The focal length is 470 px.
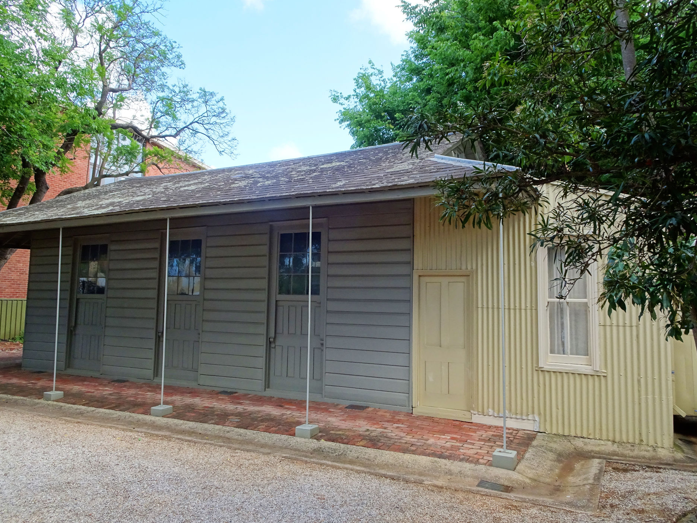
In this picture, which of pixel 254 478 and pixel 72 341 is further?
pixel 72 341

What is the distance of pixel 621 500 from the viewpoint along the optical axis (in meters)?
3.81

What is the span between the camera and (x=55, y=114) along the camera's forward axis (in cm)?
1153

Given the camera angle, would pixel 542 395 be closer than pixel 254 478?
No

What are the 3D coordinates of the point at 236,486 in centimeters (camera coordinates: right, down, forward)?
(-97, 194, 405)

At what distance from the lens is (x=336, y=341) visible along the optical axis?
23.0ft

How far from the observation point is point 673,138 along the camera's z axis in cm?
221

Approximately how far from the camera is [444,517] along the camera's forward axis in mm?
3488

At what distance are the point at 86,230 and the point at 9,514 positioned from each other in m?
7.20

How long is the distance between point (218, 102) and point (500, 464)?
18.8 metres

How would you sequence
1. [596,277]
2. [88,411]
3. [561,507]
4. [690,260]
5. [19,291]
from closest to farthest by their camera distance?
[690,260]
[561,507]
[596,277]
[88,411]
[19,291]

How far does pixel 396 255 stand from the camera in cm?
673

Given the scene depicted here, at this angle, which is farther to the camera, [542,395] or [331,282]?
[331,282]

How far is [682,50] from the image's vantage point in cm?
233

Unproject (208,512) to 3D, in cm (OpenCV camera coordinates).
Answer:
(-106, 190, 354)

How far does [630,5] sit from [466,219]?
1590 mm

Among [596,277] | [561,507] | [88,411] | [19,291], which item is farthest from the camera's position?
[19,291]

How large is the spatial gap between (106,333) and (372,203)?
598 cm

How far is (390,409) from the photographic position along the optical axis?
21.5 feet

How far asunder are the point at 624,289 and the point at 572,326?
3.44 meters

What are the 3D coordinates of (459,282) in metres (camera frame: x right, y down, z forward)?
(1.51, 0.29, 6.38)

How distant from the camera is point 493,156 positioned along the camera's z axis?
3.45 m

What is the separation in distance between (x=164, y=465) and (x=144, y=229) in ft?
18.3
